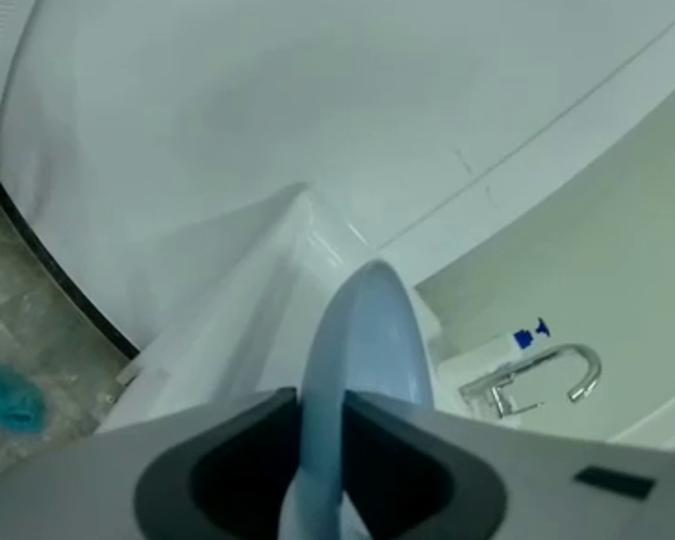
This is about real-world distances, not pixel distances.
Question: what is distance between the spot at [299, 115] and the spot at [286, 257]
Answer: About 23.4 centimetres

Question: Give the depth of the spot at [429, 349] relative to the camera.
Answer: About 49.5 centimetres

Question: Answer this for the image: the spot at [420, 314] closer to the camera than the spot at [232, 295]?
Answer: No

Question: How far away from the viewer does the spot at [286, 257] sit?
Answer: About 28.3 centimetres

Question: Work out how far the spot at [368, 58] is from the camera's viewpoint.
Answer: About 33.0 centimetres

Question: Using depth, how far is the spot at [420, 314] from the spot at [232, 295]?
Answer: About 39.2 centimetres

